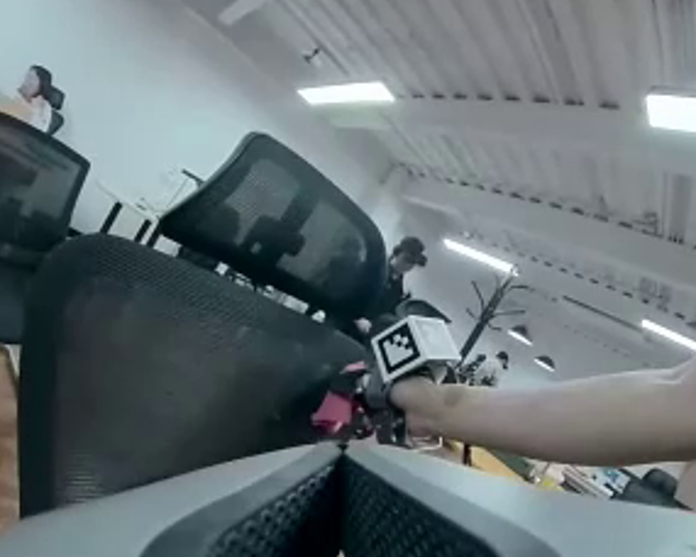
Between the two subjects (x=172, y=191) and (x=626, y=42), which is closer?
(x=626, y=42)

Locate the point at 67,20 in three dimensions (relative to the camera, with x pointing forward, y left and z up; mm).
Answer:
(2343, 2458, 2275)

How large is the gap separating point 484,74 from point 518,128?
48.5 centimetres

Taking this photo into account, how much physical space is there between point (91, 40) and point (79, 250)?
3701 millimetres

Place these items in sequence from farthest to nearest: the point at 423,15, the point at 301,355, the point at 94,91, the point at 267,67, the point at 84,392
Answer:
the point at 267,67 → the point at 94,91 → the point at 423,15 → the point at 301,355 → the point at 84,392

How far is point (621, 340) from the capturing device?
4.178m

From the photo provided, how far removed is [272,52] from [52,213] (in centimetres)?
320.6

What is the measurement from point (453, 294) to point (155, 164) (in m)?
3.854

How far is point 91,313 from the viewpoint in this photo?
0.307 m

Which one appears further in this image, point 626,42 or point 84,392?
point 626,42

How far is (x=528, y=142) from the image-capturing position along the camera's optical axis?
8.386ft

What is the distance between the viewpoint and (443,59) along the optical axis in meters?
2.615

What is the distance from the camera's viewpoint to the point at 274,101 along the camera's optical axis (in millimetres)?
3794

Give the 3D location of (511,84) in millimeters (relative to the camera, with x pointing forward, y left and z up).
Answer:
(2444, -1227, 1438)

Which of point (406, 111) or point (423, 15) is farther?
point (406, 111)

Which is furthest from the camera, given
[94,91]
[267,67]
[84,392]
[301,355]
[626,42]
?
[267,67]

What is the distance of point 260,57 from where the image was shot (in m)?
3.511

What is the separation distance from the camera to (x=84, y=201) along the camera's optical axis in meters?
3.001

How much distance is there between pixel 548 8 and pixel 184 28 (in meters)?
3.163

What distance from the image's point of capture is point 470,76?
103.61 inches

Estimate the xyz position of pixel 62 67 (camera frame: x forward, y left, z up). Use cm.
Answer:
(247.5, 251.3, 186.9)

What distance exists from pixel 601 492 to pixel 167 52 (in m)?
5.772

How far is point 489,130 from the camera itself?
8.888 feet
